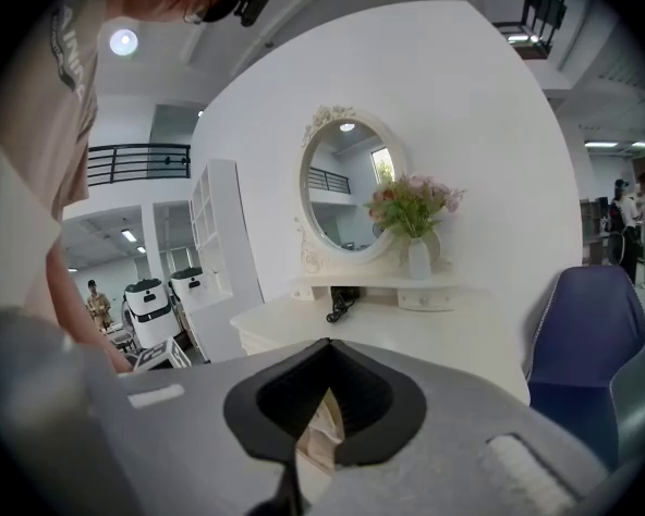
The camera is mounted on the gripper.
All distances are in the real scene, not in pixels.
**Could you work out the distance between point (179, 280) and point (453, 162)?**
276.7 cm

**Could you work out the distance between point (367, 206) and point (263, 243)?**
90.4 cm

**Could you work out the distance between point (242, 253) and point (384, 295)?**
112.5 cm

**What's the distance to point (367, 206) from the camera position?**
47.4 cm

